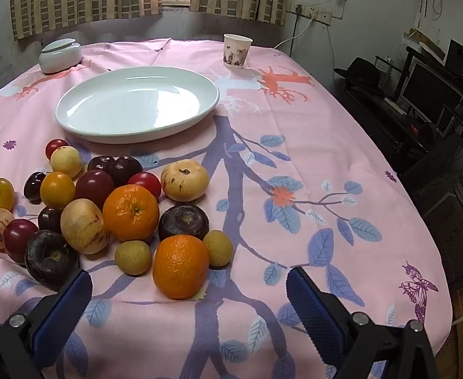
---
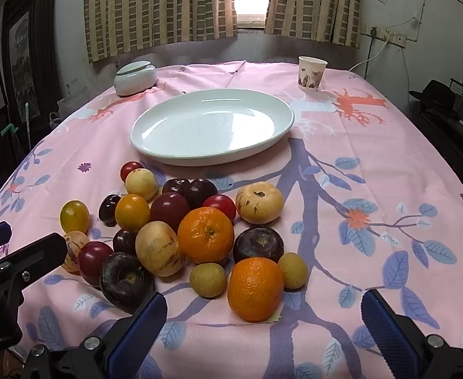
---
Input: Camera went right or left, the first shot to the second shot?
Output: left
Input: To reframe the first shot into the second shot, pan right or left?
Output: left
